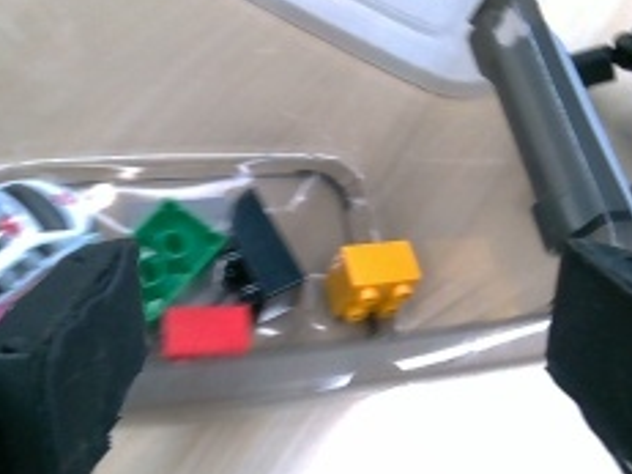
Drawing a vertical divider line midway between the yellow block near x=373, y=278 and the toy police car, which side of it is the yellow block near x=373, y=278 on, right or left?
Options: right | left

right

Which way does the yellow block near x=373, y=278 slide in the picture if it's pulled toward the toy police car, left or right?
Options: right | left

left

